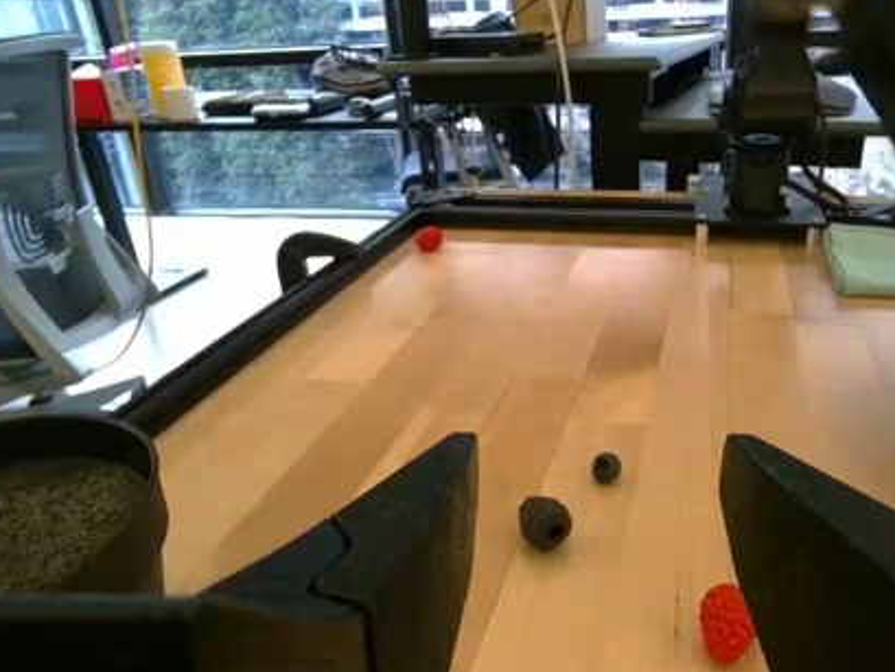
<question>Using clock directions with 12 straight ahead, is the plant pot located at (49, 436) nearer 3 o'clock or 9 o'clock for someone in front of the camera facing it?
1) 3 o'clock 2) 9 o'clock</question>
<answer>1)</answer>
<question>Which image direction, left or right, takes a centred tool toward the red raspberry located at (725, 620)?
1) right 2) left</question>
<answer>1)</answer>
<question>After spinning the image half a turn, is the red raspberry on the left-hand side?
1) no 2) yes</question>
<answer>2)</answer>
